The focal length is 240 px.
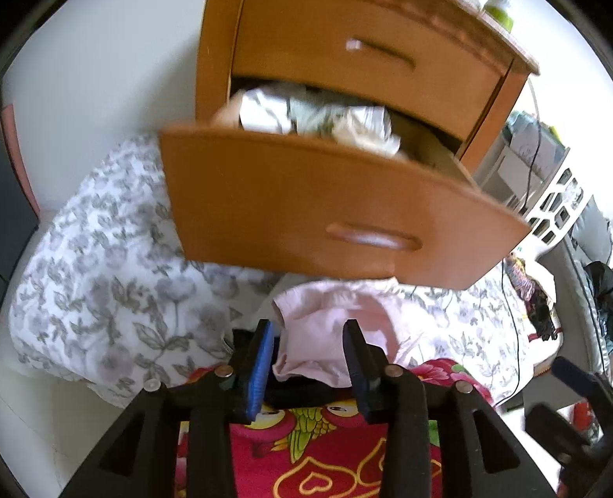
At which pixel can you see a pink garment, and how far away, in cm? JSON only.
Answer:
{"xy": [327, 329], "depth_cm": 20.3}

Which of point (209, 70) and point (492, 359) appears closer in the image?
point (209, 70)

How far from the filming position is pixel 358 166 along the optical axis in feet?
0.521

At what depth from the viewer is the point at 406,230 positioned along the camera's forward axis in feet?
0.680

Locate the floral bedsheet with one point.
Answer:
[96, 278]

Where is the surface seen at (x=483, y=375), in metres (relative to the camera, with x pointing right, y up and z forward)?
(0.371, -0.254, 0.343)

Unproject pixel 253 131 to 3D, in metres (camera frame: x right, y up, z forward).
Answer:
(-0.034, 0.078, 0.142)

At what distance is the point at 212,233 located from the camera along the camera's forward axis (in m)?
0.209

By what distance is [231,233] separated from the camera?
209 millimetres

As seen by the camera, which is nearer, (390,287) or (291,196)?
(291,196)

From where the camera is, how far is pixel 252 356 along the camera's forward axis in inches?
3.48

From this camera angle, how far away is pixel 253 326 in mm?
325

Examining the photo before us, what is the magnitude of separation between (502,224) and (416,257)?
0.362 ft

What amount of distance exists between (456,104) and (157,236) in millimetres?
561

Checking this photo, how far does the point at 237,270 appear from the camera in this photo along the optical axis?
383mm

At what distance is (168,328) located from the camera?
29.6 cm

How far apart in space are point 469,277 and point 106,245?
62.0 centimetres

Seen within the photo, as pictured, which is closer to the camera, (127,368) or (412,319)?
(412,319)

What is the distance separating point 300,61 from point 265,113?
0.100 m
